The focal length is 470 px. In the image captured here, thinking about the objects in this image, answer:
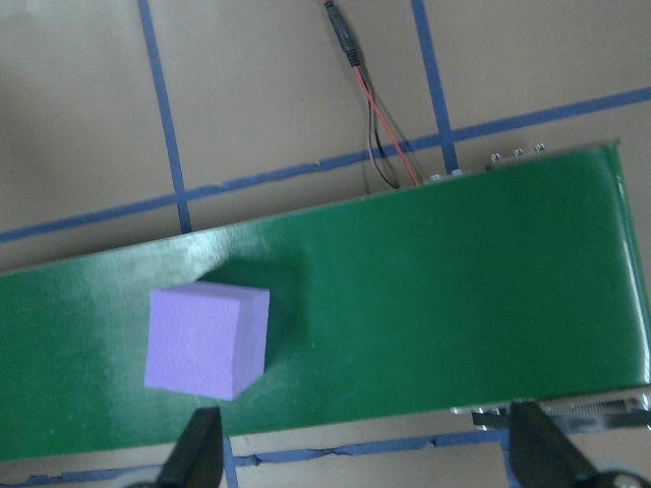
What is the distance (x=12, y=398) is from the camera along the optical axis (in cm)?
37.5

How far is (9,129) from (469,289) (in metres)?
0.453

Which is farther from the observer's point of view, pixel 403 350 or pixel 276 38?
pixel 276 38

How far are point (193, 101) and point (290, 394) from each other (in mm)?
268

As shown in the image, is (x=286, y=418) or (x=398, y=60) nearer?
(x=286, y=418)

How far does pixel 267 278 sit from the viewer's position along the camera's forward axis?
0.334 m

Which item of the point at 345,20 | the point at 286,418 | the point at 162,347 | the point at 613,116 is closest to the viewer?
the point at 162,347

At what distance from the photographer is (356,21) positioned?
1.292ft

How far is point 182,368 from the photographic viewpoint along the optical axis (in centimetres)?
29.3

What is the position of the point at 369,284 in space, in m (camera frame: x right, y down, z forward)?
(0.027, 0.028, 0.321)

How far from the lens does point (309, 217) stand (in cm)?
32.7

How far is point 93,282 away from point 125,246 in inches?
3.23

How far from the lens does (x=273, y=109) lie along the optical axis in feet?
1.338

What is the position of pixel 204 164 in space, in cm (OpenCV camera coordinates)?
(-11.1, -7.1, 42.0)

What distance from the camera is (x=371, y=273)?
32.1 cm

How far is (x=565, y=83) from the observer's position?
1.200 ft

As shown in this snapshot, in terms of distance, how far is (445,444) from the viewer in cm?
38.4

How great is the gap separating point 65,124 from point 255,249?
0.256 meters

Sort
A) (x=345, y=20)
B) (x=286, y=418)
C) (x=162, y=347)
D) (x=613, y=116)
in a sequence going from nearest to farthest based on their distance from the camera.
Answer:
1. (x=162, y=347)
2. (x=286, y=418)
3. (x=613, y=116)
4. (x=345, y=20)

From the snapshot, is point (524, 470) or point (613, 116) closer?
point (524, 470)

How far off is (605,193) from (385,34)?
0.213 meters

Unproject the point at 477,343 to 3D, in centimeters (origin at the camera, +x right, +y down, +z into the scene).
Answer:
(9.7, 6.6, 30.9)

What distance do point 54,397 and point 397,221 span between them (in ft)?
0.979
